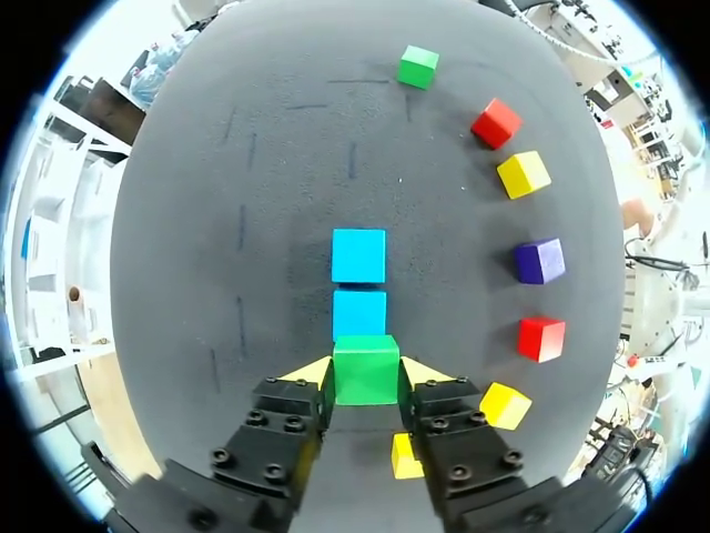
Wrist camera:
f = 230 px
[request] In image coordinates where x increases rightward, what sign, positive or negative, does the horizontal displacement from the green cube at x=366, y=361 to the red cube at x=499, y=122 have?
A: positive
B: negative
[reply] A
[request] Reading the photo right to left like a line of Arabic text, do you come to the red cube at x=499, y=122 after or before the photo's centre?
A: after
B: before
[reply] B
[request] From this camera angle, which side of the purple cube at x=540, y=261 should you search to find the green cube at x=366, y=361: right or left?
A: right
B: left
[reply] B
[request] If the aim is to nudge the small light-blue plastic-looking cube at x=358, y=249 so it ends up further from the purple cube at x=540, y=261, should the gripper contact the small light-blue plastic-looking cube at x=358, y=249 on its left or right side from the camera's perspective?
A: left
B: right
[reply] B
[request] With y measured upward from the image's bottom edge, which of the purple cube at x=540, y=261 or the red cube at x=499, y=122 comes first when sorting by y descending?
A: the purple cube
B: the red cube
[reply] B
